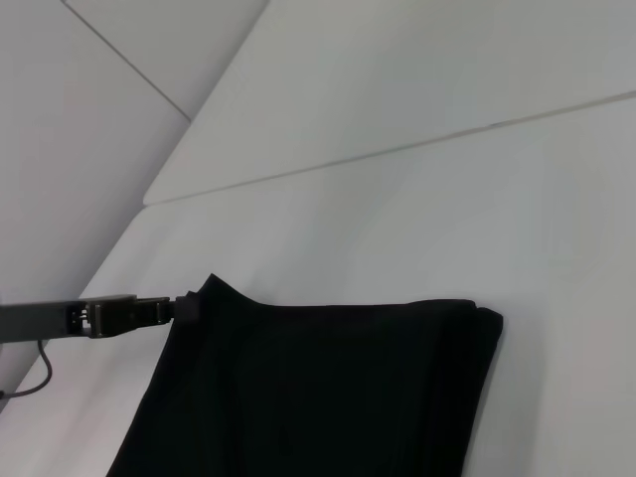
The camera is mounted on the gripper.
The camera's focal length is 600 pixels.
| nearer the camera, the shirt located at (318, 389) or the spot at pixel (335, 290) | The shirt located at (318, 389). |
| nearer the camera, the spot at pixel (83, 176) or the spot at pixel (200, 267) | The spot at pixel (200, 267). |
| nearer the camera, the spot at pixel (89, 439) or the spot at pixel (111, 324) | The spot at pixel (111, 324). |
| nearer the camera, the spot at pixel (79, 405) or the spot at pixel (496, 152) | The spot at pixel (496, 152). |
| the shirt located at (318, 389) distance from the spot at pixel (496, 152) | 8.1 inches. |
